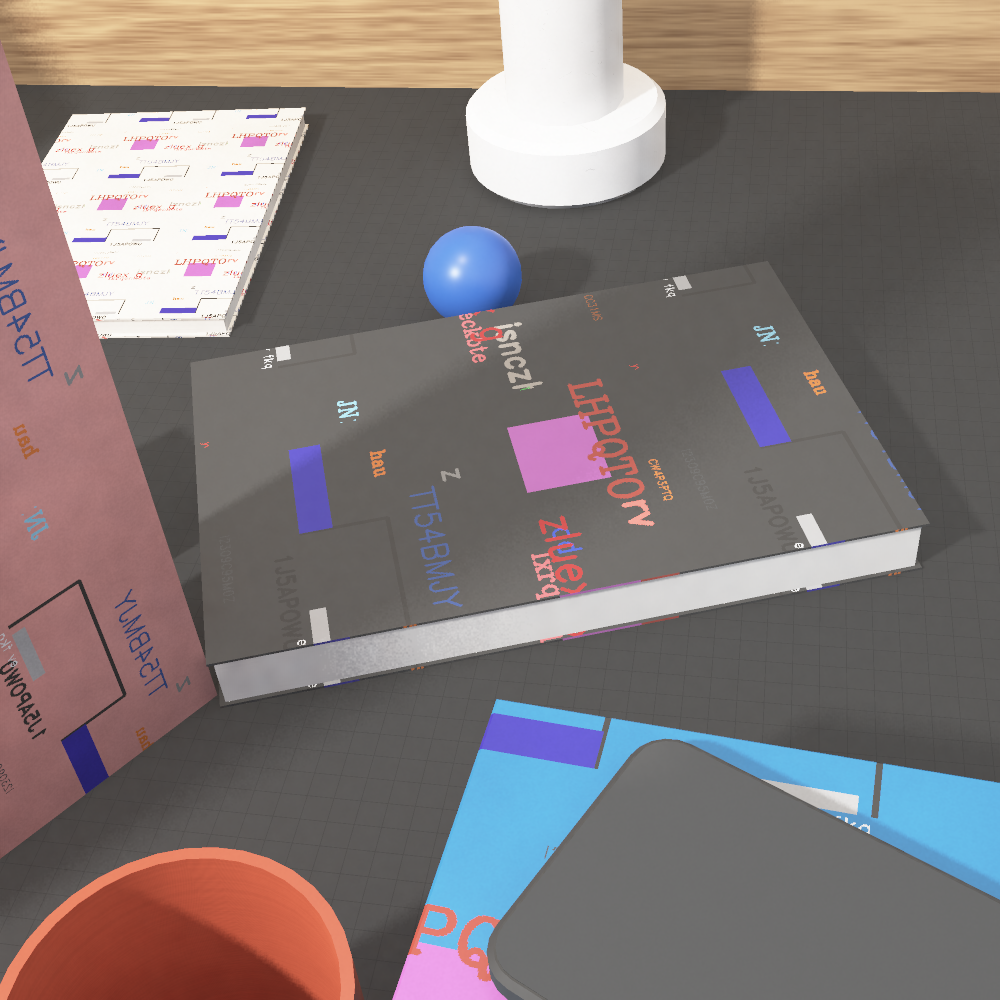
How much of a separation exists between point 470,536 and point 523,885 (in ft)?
0.63

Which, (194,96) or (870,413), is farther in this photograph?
(194,96)

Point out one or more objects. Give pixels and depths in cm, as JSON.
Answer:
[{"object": "ball", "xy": [471, 272], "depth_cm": 59.1}]

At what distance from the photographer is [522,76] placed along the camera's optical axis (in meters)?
0.67

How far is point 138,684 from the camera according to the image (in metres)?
0.45

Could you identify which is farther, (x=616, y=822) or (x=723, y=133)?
(x=723, y=133)

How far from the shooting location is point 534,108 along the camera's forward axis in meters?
0.67

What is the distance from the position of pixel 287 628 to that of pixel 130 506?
0.08 meters

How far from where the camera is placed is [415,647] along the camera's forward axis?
473 mm

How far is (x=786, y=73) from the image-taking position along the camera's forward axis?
75.1 cm

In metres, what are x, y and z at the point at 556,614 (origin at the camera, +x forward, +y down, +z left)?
(0.476, 0.039, -0.019)

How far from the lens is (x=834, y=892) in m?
0.30

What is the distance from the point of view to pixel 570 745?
13.43 inches

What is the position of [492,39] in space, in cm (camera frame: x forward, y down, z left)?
(76.6, -25.0, 0.4)

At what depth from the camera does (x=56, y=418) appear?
377 mm

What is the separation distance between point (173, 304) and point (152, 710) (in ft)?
0.78

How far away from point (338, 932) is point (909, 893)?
4.88 inches

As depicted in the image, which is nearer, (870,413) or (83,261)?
(870,413)
